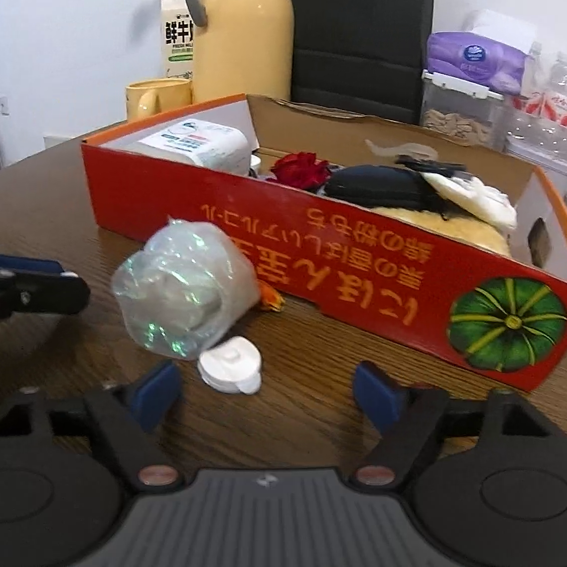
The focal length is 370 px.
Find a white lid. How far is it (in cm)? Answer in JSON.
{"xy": [231, 364], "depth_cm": 16.1}
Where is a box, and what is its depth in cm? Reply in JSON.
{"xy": [368, 277], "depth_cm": 17.2}
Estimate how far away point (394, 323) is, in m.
0.179
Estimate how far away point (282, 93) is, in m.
0.459
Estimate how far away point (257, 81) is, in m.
0.426
